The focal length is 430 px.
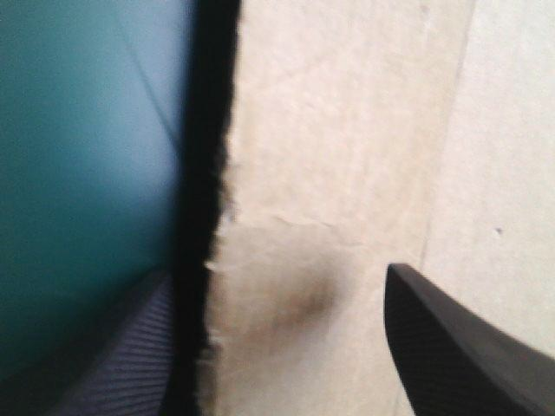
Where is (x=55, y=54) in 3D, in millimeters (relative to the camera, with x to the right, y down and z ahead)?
(-46, -28, 92)

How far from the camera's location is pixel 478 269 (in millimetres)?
176

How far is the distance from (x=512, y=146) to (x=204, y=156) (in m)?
0.124

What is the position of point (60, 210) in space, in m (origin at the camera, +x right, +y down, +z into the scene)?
(-0.049, 0.005, 0.099)

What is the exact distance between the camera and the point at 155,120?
0.104 metres

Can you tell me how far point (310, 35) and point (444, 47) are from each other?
0.051m

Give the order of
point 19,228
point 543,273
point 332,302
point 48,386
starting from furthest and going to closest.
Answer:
point 543,273 > point 332,302 > point 19,228 > point 48,386

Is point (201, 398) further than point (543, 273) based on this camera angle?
No

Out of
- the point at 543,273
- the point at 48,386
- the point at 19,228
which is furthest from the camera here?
the point at 543,273

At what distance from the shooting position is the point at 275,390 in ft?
0.456

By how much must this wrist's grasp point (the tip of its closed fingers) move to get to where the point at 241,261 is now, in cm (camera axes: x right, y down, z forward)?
(-1.1, -1.0, 0.2)

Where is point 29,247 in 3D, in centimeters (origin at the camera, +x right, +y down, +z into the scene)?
(-5.5, 1.4, 9.8)

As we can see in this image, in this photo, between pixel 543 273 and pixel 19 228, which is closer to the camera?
pixel 19 228

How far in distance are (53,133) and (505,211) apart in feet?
0.538

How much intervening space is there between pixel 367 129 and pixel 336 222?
30 mm

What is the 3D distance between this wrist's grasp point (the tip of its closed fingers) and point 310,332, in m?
0.028

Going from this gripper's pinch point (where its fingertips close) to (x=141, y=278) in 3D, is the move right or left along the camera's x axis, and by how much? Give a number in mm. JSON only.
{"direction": "left", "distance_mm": 36}

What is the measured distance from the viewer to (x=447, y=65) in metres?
0.142

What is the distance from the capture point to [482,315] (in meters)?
0.185

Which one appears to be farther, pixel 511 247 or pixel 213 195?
pixel 511 247

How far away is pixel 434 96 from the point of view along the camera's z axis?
0.468 feet

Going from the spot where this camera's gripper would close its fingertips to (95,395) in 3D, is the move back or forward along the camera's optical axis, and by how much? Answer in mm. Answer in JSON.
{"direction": "back", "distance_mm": 48}

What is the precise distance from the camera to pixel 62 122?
0.096m

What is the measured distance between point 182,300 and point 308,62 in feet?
0.242

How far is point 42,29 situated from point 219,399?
11.0 cm

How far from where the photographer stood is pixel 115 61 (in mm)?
98

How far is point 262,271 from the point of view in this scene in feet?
0.414
